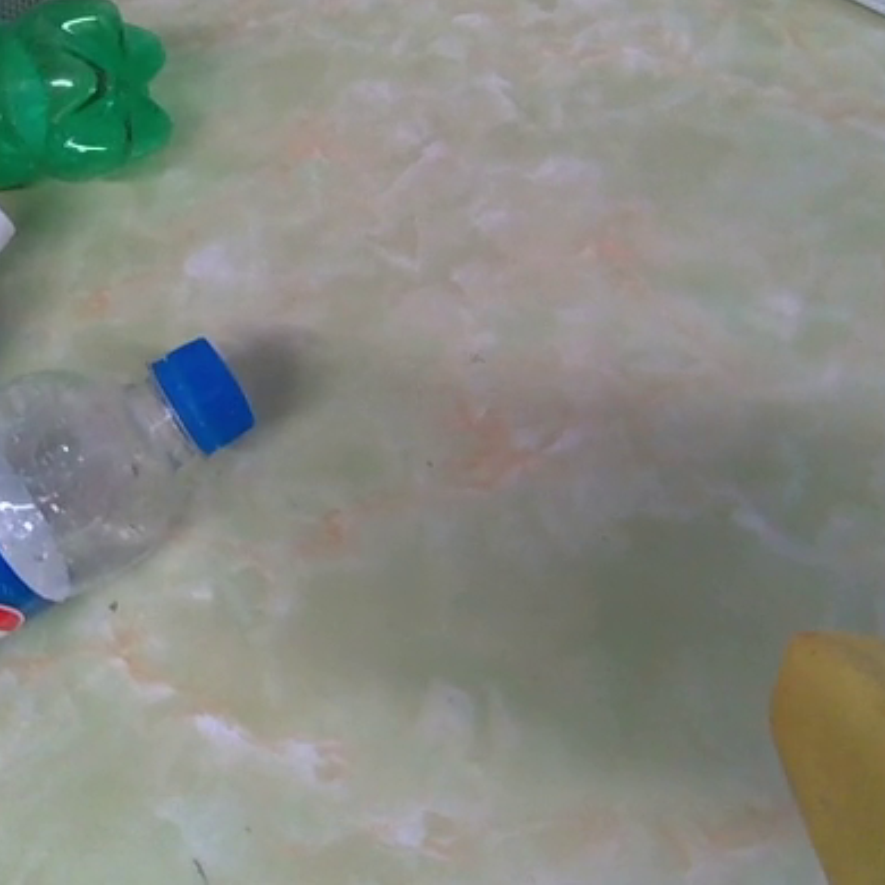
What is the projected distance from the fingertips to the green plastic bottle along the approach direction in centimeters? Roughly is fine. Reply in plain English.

23cm along the approach axis.

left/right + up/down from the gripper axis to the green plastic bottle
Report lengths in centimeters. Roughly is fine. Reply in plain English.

The offset is 9cm left and 2cm up.

